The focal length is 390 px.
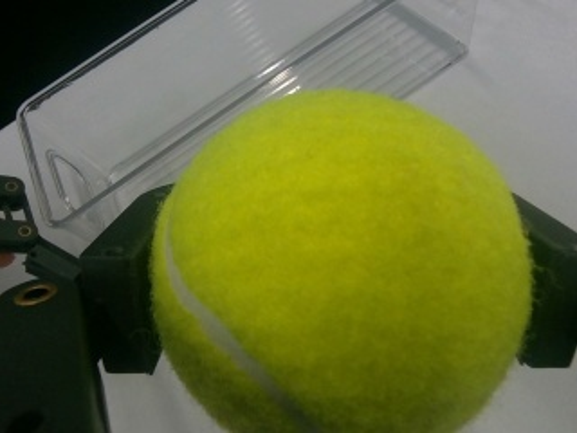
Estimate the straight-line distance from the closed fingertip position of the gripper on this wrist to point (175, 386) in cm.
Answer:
14.4

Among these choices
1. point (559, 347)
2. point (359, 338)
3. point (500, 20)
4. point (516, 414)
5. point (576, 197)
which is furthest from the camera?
point (500, 20)

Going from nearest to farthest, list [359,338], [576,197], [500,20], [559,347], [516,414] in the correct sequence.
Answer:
[359,338]
[559,347]
[516,414]
[576,197]
[500,20]

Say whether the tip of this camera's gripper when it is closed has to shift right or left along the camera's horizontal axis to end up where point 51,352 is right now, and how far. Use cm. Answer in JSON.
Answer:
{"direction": "left", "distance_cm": 4.6}

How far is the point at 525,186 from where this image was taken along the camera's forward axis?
0.203m

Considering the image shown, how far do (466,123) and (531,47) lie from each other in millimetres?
69

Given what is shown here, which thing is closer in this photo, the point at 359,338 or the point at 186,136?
the point at 359,338

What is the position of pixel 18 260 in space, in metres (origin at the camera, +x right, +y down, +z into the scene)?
(-0.191, 0.031, 0.280)

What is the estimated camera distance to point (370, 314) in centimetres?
5.4

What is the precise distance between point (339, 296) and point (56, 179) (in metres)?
0.211

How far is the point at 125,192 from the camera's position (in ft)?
0.897

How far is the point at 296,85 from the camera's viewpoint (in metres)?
0.278

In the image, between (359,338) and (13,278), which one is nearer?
(359,338)

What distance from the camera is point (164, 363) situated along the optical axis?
0.700ft

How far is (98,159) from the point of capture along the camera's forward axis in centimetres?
28.0

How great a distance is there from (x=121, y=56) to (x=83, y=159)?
0.075 metres

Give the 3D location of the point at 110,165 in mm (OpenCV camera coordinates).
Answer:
(-130, -38, 289)

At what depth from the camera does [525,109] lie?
0.730ft

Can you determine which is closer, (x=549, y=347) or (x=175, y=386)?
(x=549, y=347)

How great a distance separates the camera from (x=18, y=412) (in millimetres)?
49

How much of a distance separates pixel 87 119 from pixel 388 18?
0.220 metres

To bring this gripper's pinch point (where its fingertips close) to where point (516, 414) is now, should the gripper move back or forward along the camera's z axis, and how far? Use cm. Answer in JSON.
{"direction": "forward", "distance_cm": 4.9}

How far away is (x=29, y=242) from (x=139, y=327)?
5.23 inches

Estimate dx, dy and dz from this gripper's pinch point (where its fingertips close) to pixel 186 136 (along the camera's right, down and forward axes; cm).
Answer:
(-8.0, -6.1, 15.5)

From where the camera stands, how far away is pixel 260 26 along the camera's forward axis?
288 mm

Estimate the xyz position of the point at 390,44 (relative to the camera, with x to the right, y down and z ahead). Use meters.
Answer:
(0.071, -0.120, 0.272)

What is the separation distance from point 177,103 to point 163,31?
58mm
